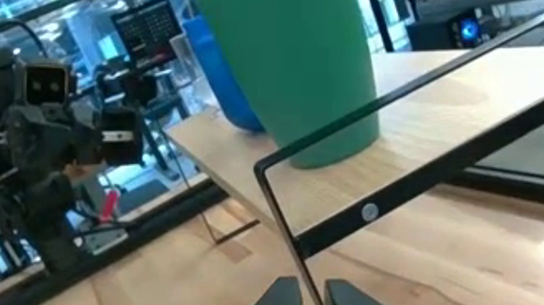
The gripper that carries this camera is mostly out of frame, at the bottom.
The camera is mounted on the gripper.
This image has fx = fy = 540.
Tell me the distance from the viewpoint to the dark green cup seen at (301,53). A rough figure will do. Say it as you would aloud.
twenty-five centimetres
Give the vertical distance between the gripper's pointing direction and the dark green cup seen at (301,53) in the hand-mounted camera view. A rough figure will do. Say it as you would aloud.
up: four centimetres
